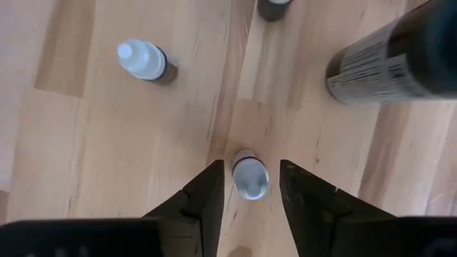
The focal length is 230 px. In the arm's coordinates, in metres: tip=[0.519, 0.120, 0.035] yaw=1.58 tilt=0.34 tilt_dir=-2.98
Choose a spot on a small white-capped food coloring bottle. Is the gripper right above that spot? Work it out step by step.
Small white-capped food coloring bottle: pixel (249, 175)
Where the gripper would land: (254, 167)
Gap right in the picture ≈ -0.002 m
Gap up in the picture ≈ -0.003 m
Picture right, in the arm's axes = (cos(yaw), sin(yaw)) = (cos(1.58), sin(1.58)) = (-0.009, 1.000)
Picture up, in the arm's axes = (-sin(yaw), cos(yaw)) = (-1.000, -0.009)
Move = gap right × picture right + gap up × picture up = -0.002 × (-0.009, 1.000) + (-0.003) × (-1.000, -0.009) = (0.003, -0.002) m
Target = tip + move = (0.519, 0.120) + (0.003, -0.002) = (0.522, 0.118) m
Length of the move = √(0.003² + (-0.002)²) = 0.004 m
Lined up (within 0.02 m)? 0.004 < 0.02, so yes
